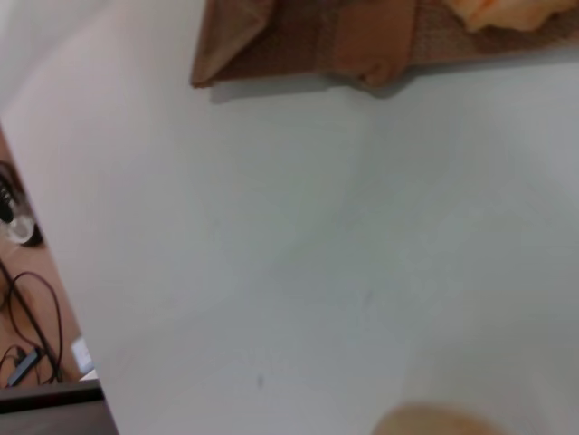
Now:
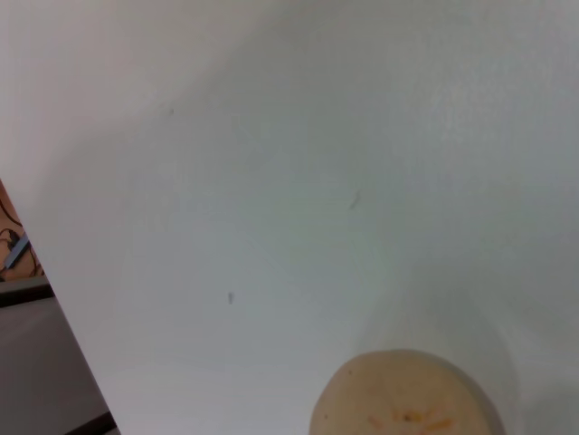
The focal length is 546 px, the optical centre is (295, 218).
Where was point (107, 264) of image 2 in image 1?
[148, 351]
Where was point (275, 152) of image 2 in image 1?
[301, 254]
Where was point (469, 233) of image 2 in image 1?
[461, 320]
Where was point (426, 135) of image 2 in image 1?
[424, 241]
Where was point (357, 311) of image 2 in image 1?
[370, 389]
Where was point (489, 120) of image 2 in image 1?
[473, 230]
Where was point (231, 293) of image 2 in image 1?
[258, 375]
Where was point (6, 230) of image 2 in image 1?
[14, 347]
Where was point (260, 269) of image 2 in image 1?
[285, 353]
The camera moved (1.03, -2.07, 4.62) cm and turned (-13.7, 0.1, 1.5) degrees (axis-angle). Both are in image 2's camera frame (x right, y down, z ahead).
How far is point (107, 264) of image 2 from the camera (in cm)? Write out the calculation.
Same point in image 1: (148, 351)
Lens distortion: small
With the camera's turn undone = (148, 351) rotated by (13.7, -0.1, -1.5) degrees = (153, 222)
Disparity in x = 153 − 107 = 46 px
Pixels from centre = 153 − 295 = -142 px
Depth = (focal length × move right − pixels from centre × move ahead) / disparity = (546 × 1.03 − (-142) × 4.62) / 46 = (562.38 − (-656.04)) / 46 = 1218.42 / 46 = 26.5 cm
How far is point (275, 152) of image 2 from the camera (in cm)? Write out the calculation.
Same point in image 1: (301, 254)
Lens distortion: small
With the camera's turn undone = (301, 254) rotated by (13.7, -0.1, -1.5) degrees = (299, 122)
Disparity in y = 122 − 152 = -30 px
Pixels from centre = 122 − 218 = -96 px
Depth = (focal length × move down − pixels from centre × move ahead) / disparity = (546 × (-2.07) − (-96) × 4.62) / (-30) = (-1130.22 − (-443.52)) / (-30) = -686.7 / (-30) = 22.9 cm
